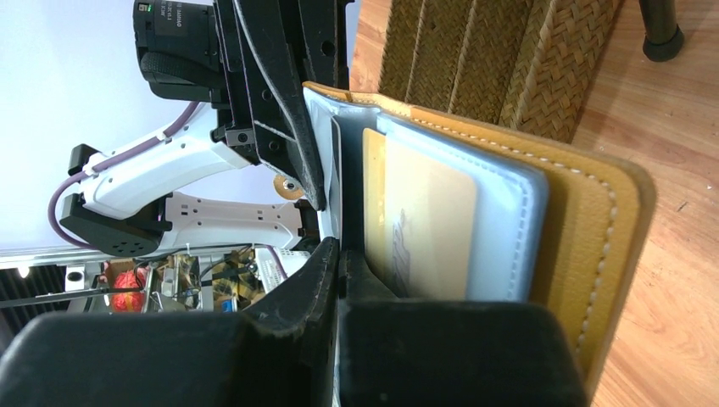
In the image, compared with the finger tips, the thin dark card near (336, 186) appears higher.
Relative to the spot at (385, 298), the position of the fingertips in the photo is higher.
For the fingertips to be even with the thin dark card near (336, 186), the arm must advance 19 millimetres.
